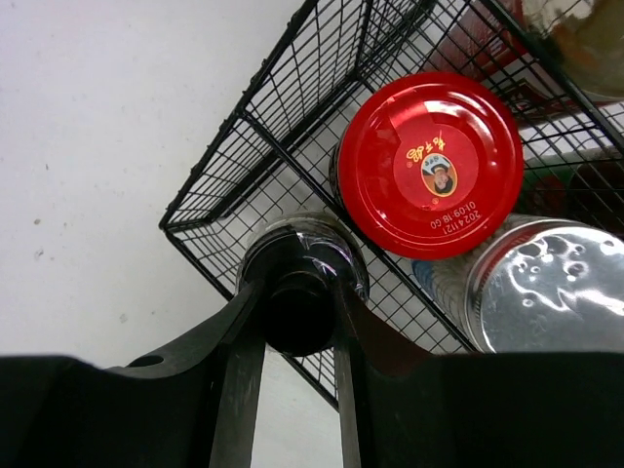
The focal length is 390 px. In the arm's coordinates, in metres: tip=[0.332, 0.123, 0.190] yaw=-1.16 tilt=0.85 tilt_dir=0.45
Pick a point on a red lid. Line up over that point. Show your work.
Red lid: pixel (430, 161)
Going straight down, the gripper lands at: (300, 286)
Error right in the image: about 0.047 m
Error up in the image: about 0.045 m
Image right, in the arm's axes = (cos(yaw), sin(yaw)) = (cos(-1.16), sin(-1.16)) = (0.399, -0.917)
Image up, in the arm's axes = (-sin(yaw), cos(yaw)) = (0.917, 0.399)
Move = error right * image right + error up * image up = 0.047 * (0.399, -0.917) + 0.045 * (0.917, 0.399) = (0.060, -0.025) m
New position = tip + move = (0.332, 0.123) + (0.060, -0.025) = (0.392, 0.098) m
Length of the move = sqrt(0.060^2 + (-0.025)^2) = 0.065 m
Lined up before moving (within 0.02 m)? 0.065 >= 0.02, so no
